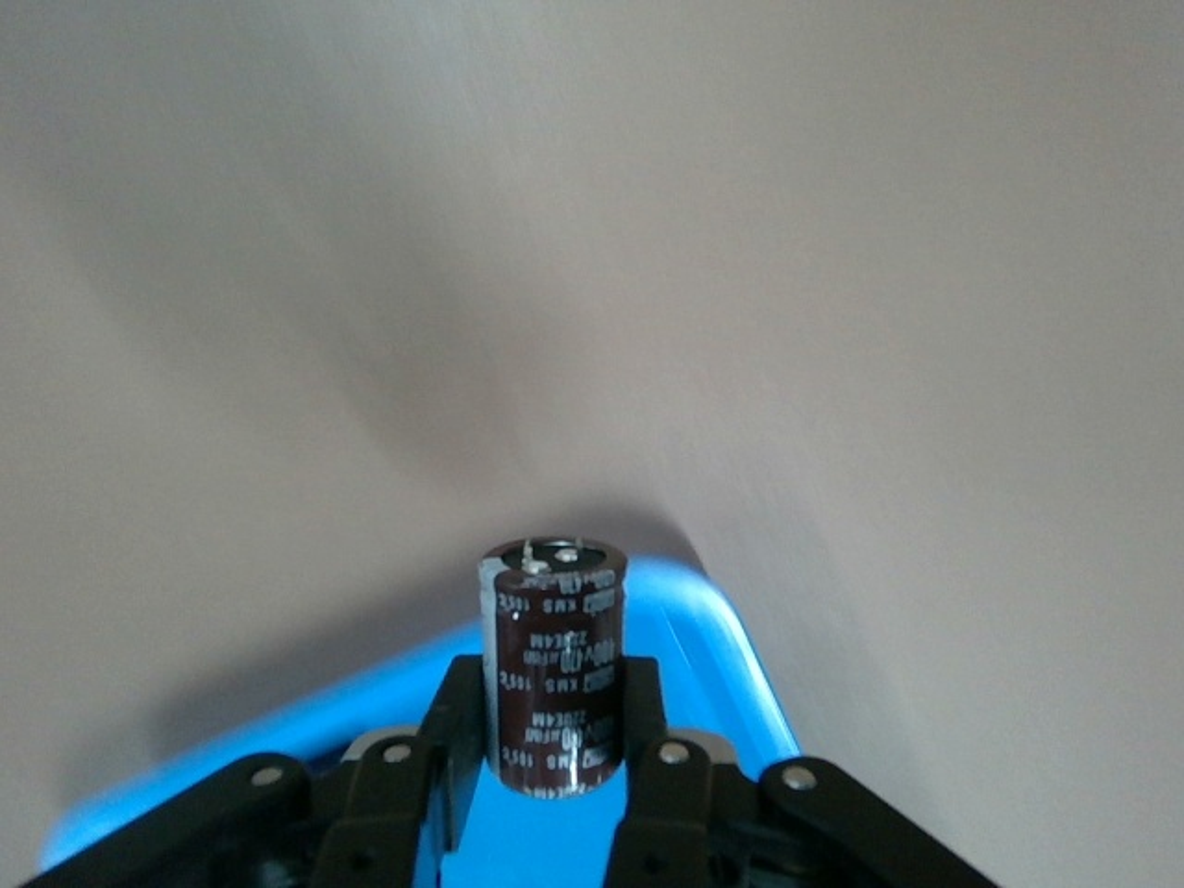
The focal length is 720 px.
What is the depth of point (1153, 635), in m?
0.279
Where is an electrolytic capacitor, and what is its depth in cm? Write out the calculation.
Location: (552, 592)
Opposite edges: (553, 539), (553, 796)
Span in the image = 796 − 539 = 257 px
Physical span ≈ 5.0 cm
Distance from the camera = focal length × physical span ÷ span in the image = 720 × 5.0 ÷ 257 = 14.0 cm
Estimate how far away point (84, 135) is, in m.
0.223
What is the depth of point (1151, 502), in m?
0.266
